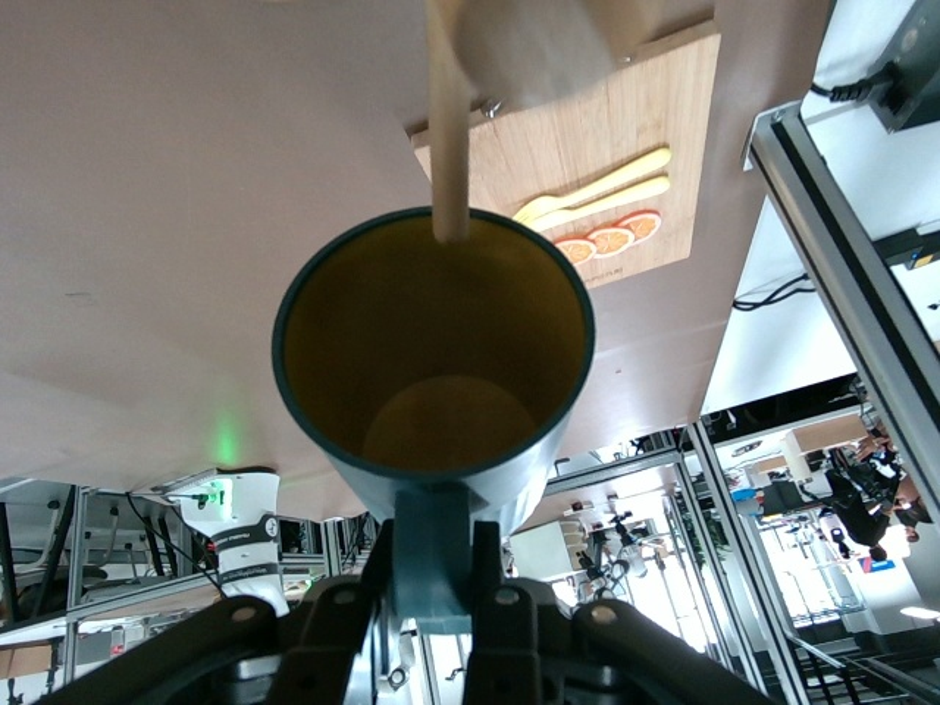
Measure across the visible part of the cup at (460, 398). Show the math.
Physical span ≈ 6.9 cm
Opposite edges: (336, 466), (593, 327)
Apparent span = √((593 - 336)² + (466 - 327)²) = 292 px
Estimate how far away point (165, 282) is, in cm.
55.4
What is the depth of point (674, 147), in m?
0.509
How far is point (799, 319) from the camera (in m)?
1.057
